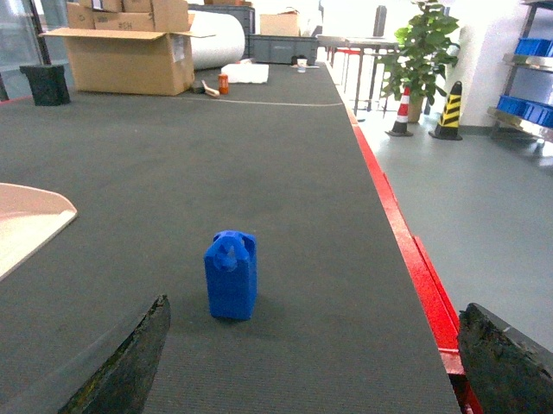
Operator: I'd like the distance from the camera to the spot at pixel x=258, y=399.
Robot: 29.1cm.
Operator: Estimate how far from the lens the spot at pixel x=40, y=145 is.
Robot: 87.6cm.
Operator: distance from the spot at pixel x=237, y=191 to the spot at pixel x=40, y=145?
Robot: 58.4cm.
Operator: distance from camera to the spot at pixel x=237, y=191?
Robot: 67.0cm.
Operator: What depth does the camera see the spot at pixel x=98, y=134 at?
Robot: 96.8cm.
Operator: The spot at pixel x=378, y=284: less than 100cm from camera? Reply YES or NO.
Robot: YES.
